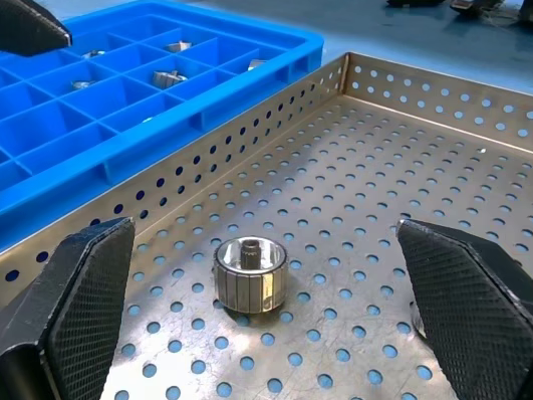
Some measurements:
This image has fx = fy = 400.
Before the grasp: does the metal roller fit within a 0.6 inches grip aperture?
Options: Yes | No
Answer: No
